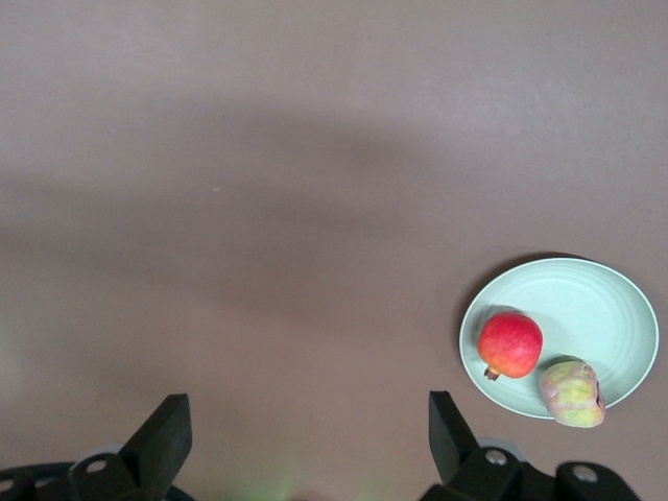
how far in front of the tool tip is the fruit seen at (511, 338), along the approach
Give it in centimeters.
29.0 centimeters.
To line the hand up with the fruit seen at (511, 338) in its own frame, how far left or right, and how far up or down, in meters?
0.215 meters right and 0.074 meters down.
